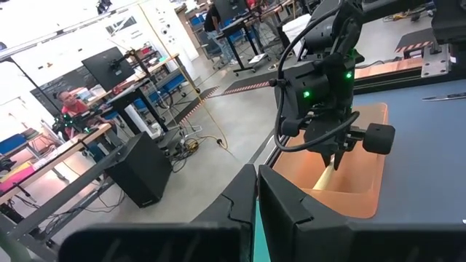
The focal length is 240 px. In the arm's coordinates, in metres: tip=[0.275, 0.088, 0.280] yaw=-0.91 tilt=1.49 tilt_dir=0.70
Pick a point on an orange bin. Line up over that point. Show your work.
Orange bin: at (348, 196)
Spot straight below the gripper: below the image
Error right in the image ≈ 0.071 m
Error up in the image ≈ 0.187 m
Image right, in the arm's axes = (cos(yaw), sin(yaw)) = (cos(-0.91), sin(-0.91)) = (0.614, -0.790)
Image up, in the arm's axes = (-sin(yaw), cos(yaw)) = (0.790, 0.614)
Move = error right × image right + error up × image up = 0.071 × (0.614, -0.790) + 0.187 × (0.790, 0.614) = (0.191, 0.059) m
Target = tip + move = (0.275, 0.088) + (0.191, 0.059) = (0.466, 0.147) m
Length of the move = √(0.191² + 0.059²) = 0.200 m
Lined up already (within 0.02 m)? 0.200 ≥ 0.02, so no
